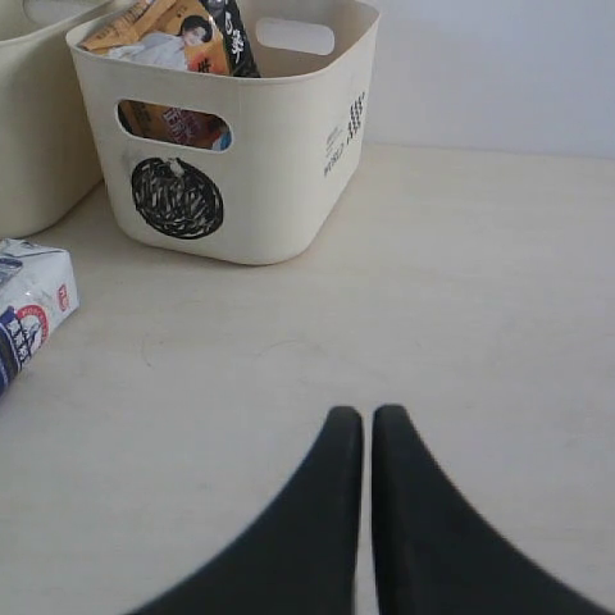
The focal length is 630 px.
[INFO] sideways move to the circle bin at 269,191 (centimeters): 6.8 to the left
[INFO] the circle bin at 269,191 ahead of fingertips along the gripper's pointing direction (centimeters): 31.5
